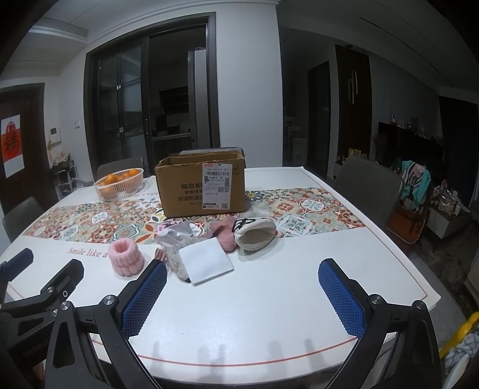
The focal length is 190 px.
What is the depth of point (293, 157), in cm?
361.8
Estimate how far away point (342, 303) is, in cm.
7.2
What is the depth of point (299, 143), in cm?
349.3
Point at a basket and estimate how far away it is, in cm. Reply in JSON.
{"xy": [117, 191], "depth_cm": 62.2}
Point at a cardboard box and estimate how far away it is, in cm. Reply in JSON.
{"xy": [185, 195], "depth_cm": 46.5}
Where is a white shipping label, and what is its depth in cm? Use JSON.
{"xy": [217, 174], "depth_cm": 45.1}
